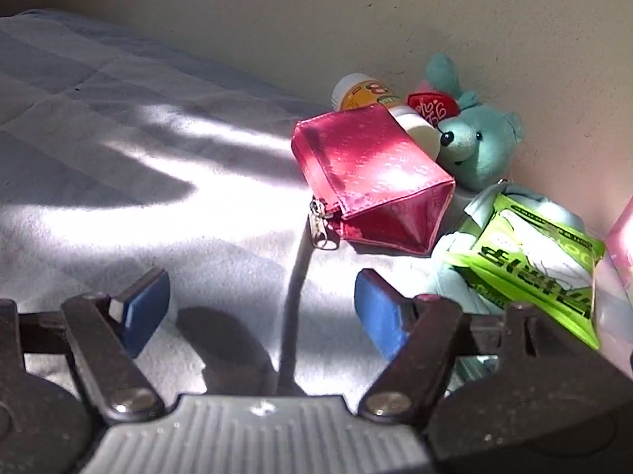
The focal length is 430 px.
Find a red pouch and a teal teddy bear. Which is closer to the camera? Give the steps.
Red pouch: pixel (381, 191), depth ~ 22.3 cm
Teal teddy bear: pixel (480, 139), depth ~ 31.7 cm
Comparison: 22.3 < 31.7
Closer: red pouch
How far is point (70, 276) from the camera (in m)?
0.16
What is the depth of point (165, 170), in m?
0.24
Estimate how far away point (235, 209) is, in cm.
23.2
